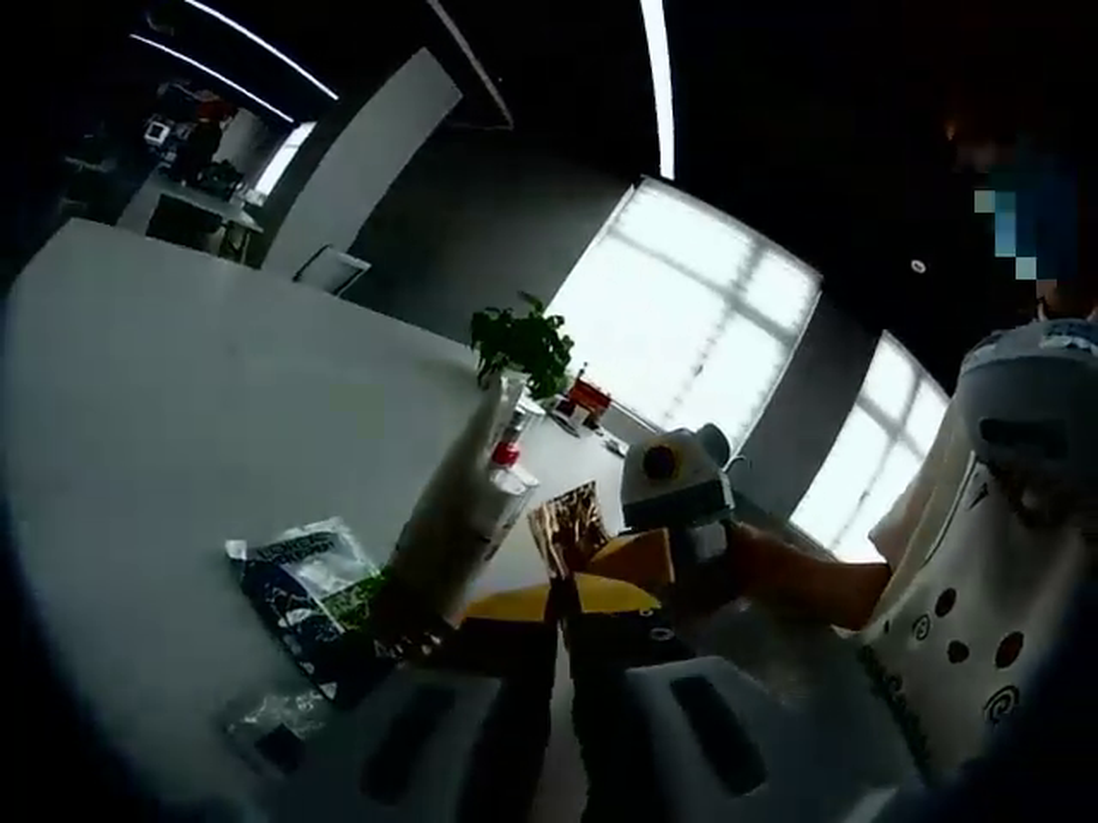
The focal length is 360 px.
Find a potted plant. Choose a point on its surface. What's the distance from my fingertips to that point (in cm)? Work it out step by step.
Where the fingertips would meet: at (549, 549), depth ≈ 12.4 cm
Potted plant: at (527, 343), depth ≈ 109.4 cm
Forward = object depth − fingertip depth = 109.4 − 12.4 = 97.0 cm
Right of the fingertips ≈ -8.7 cm
Down from the fingertips ≈ -25.5 cm
Straight-line distance = √(forward² + right² + down²) = √(97.0² + (-8.7)² + (-25.5)²) = 100.7 cm
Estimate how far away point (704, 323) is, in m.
2.488
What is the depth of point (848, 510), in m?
2.096
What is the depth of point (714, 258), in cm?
246.4
